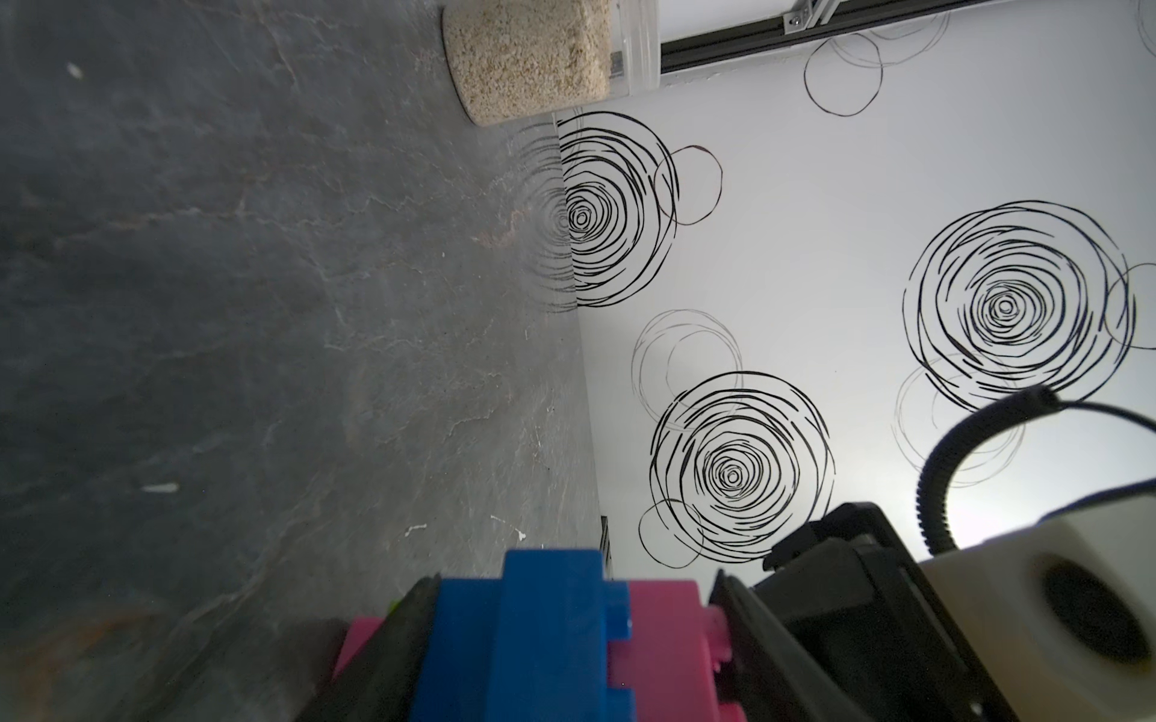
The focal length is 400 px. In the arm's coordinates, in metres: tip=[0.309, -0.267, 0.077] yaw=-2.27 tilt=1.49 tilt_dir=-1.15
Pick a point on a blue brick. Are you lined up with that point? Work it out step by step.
Blue brick: at (531, 631)
Where the gripper would land if lowered straight down: (302, 603)
Error right in the picture ~ -0.029 m (as if seen from straight overhead; perspective puts the point's pixel right of the landing spot)
Error up in the picture ~ -0.010 m
Picture right, in the arm's axes = (cos(yaw), sin(yaw)) = (cos(-2.27), sin(-2.27)) = (-0.644, -0.765)
Picture up, in the arm's axes = (-sin(yaw), cos(yaw)) = (0.765, -0.644)
Move = error right * picture right + error up * picture up = -0.029 * (-0.644, -0.765) + (-0.010) * (0.765, -0.644) = (0.011, 0.029) m
Goal = tip + move = (0.309, -0.267) + (0.011, 0.029) = (0.320, -0.238) m
Distance to move = sqrt(0.011**2 + 0.029**2) = 0.031 m
Lined up (within 0.02 m)? 0.031 >= 0.02, so no
